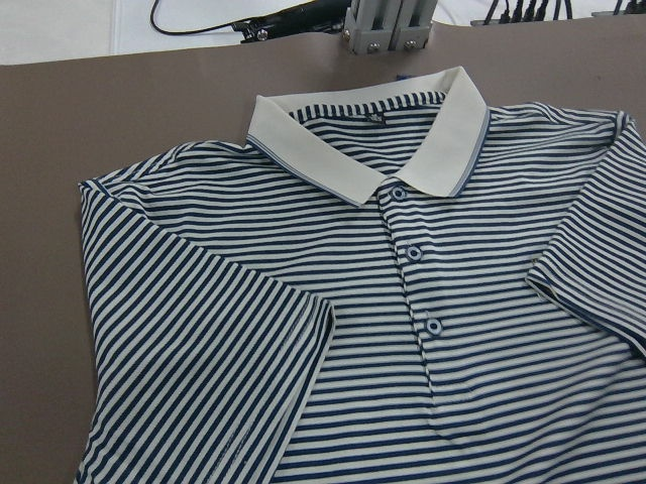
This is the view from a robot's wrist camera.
depth at point [217, 145]: 0.33m
camera depth of point [302, 230]: 0.32m
camera depth of point [110, 324]: 0.28m
point [316, 41] depth estimate: 0.40m
front-most of point [187, 350], point [583, 36]: Point [187, 350]
point [523, 352] observed depth: 0.30m
